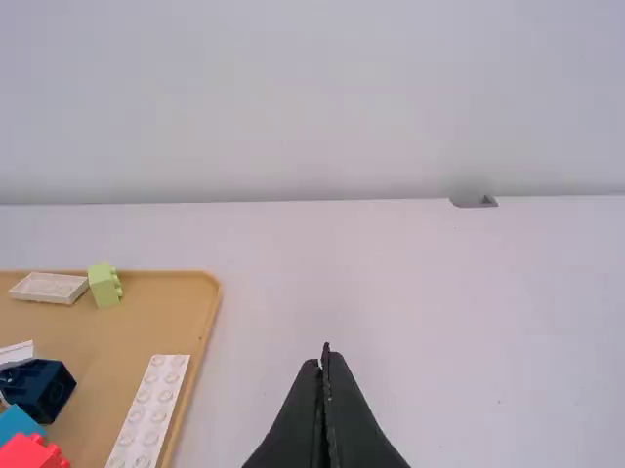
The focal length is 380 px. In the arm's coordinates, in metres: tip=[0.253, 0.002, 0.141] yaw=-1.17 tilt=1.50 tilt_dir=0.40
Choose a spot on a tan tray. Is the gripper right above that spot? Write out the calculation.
Tan tray: pixel (160, 316)
Going straight down, the gripper lands: below the picture
Error right in the picture ≈ -0.153 m
Error up in the picture ≈ 0.209 m
Picture right, in the arm's axes = (cos(yaw), sin(yaw)) = (cos(-1.17), sin(-1.17)) = (0.390, -0.921)
Picture up, in the arm's axes = (-sin(yaw), cos(yaw)) = (0.921, 0.390)
Move = error right × picture right + error up × picture up = -0.153 × (0.390, -0.921) + 0.209 × (0.921, 0.390) = (0.133, 0.222) m
New position = tip + move = (0.253, 0.002) + (0.133, 0.222) = (0.386, 0.224) m
Length of the move = √(0.133² + 0.222²) = 0.259 m
Lined up (within 0.02 m)? 0.259 ≥ 0.02, so no
